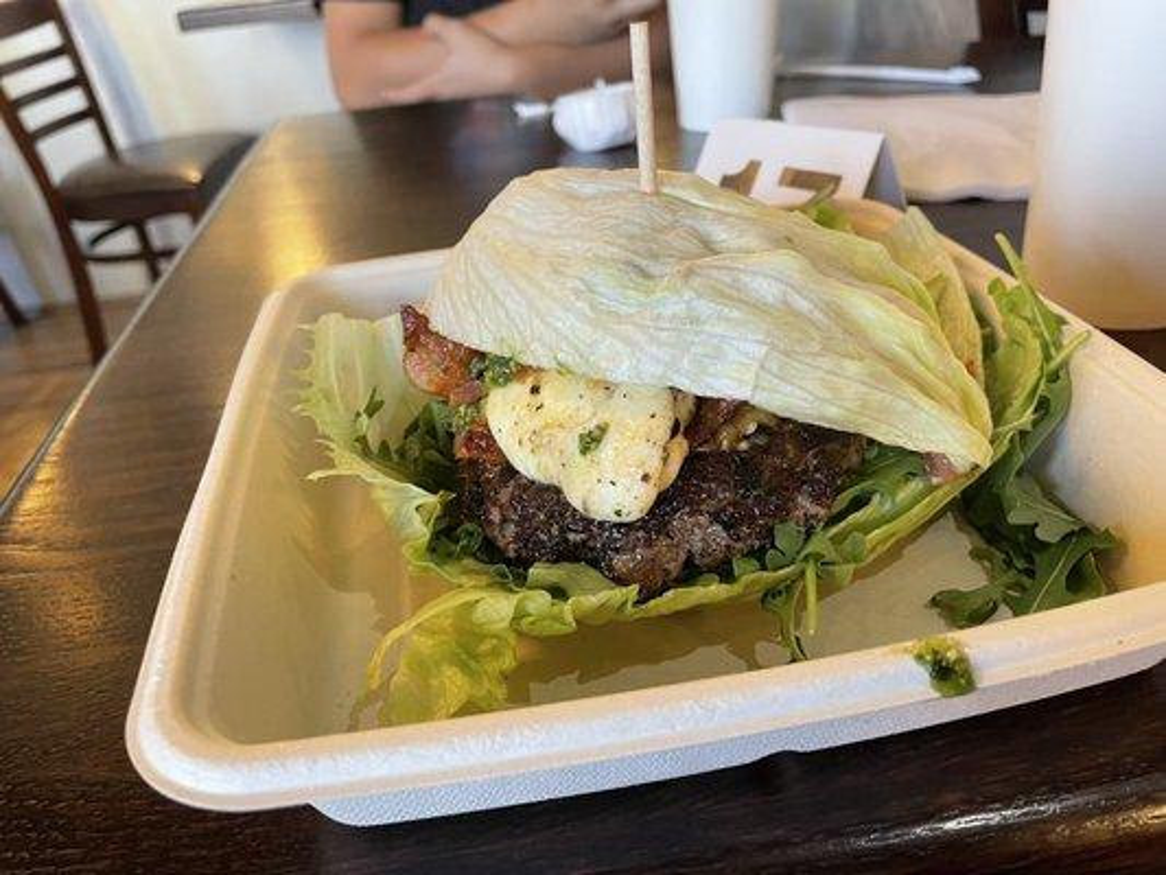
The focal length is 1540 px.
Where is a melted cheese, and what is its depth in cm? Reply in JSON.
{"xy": [607, 440], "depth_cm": 37.3}
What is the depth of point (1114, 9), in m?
0.432
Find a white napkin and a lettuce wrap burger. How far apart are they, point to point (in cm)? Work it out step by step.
White napkin: at (941, 138), depth ≈ 66.0 cm
Lettuce wrap burger: at (683, 425), depth ≈ 38.4 cm
Offset across the image ≈ 17.9 cm
Depth offset = 66.0 − 38.4 = 27.6 cm
Total distance = √(offset across the image² + depth offset²) = √(17.9² + 27.6²) = 32.9 cm
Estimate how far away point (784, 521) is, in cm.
38.6
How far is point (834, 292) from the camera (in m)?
0.383
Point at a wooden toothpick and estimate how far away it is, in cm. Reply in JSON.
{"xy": [644, 108], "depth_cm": 38.3}
